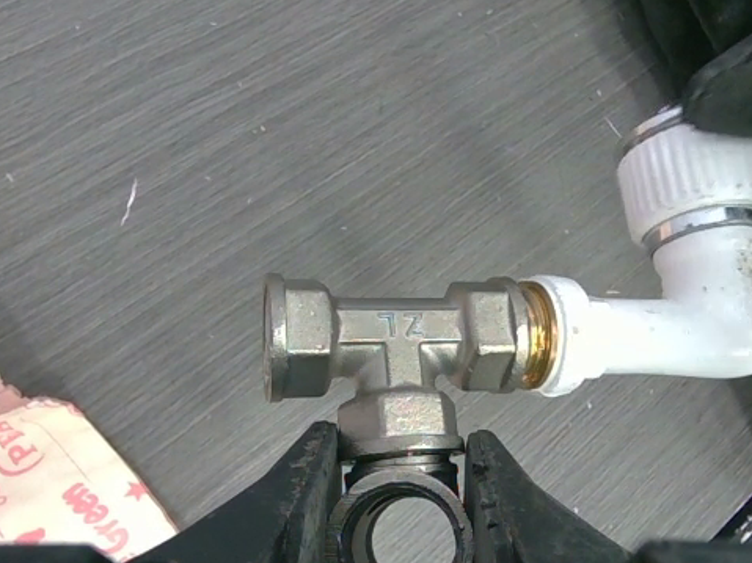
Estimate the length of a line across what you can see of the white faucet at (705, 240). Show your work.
Real size: about 5.9 cm
Endpoints: (693, 376), (715, 135)
Size in pixels = sqrt((715 - 693)^2 + (376 - 135)^2) = 242 px
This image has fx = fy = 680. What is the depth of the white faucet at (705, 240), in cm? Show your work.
Distance = focal length * real size / size in pixels = 680 * 5.9 / 242 = 16.6 cm
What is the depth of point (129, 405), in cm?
34.0
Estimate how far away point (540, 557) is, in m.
0.076
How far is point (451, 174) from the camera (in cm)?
41.2
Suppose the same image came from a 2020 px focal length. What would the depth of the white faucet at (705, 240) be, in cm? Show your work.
Distance = focal length * real size / size in pixels = 2020 * 5.9 / 242 = 49.2 cm
